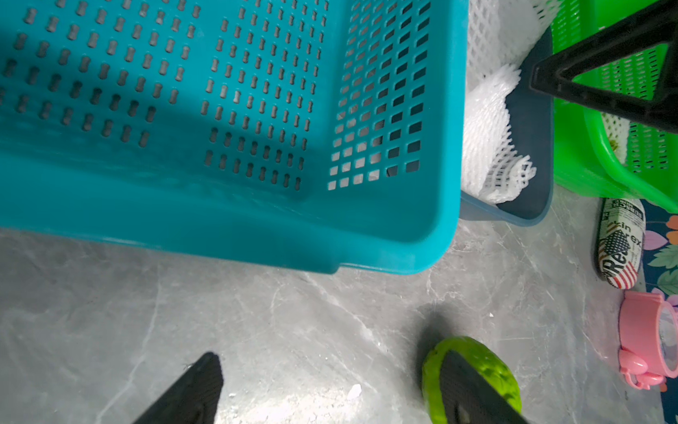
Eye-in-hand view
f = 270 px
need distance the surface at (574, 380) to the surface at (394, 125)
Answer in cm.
43.5 cm or so.
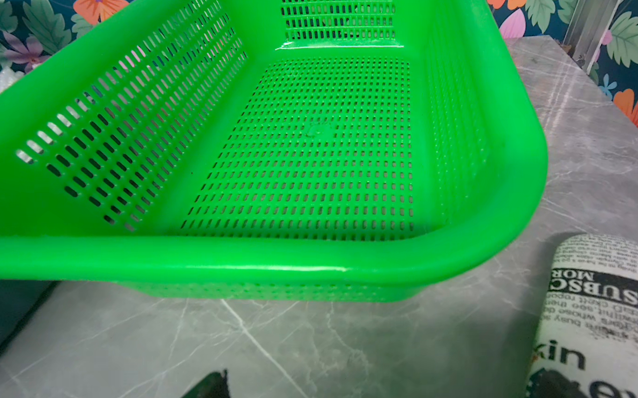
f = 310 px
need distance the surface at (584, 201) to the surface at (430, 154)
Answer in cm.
11.9 cm or so.
